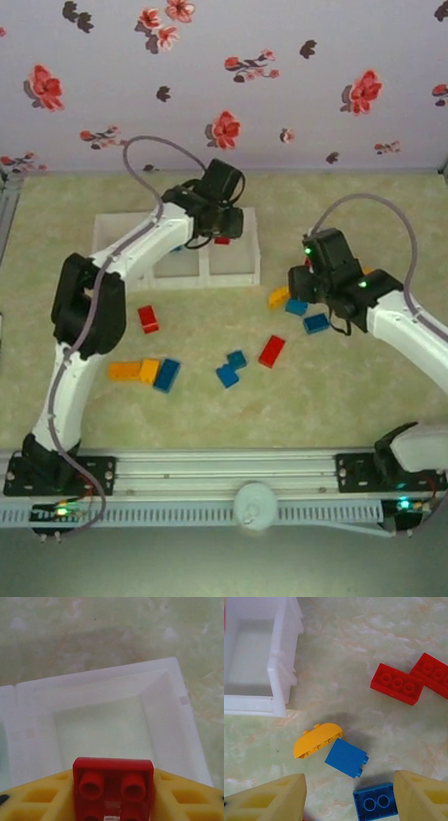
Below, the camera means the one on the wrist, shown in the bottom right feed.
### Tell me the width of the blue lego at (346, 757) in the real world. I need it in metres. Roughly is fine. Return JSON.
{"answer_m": 0.04}

